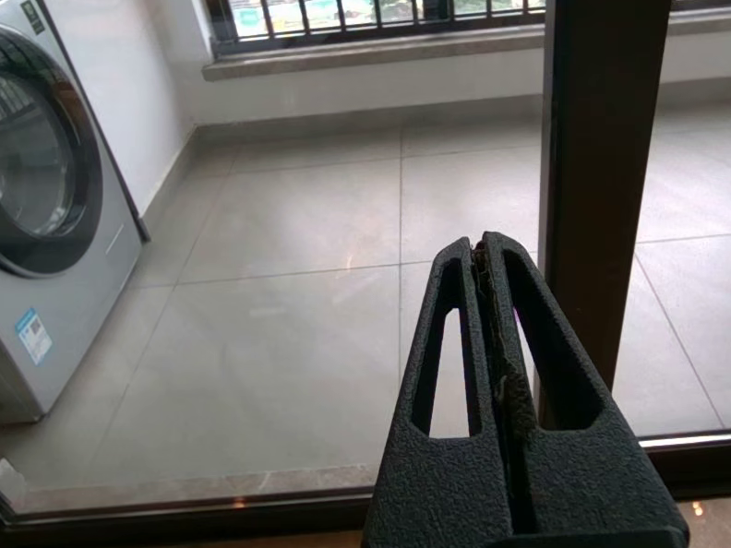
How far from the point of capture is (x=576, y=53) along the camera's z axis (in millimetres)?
468

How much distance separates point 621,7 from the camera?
0.44 metres

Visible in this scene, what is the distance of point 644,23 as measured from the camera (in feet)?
1.47

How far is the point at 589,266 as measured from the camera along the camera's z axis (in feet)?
1.95

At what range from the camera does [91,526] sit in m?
1.03

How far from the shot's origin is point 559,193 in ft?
1.79

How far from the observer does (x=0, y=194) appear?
112.3 centimetres

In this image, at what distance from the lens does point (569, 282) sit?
609 millimetres

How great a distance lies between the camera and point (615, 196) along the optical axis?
0.54 m
